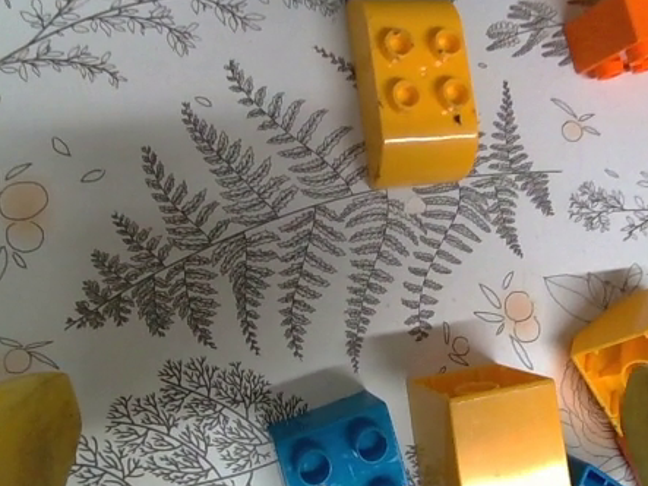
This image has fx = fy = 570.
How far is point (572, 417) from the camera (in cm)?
18.7
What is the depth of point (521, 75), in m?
0.204
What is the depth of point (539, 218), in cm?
19.7
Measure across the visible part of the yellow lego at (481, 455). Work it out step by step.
Real span ~ 4.2 cm
Opposite edges: (418, 465), (563, 443)
Span in pixels = sqrt((563 - 418)**2 + (465 - 443)**2) = 147 px
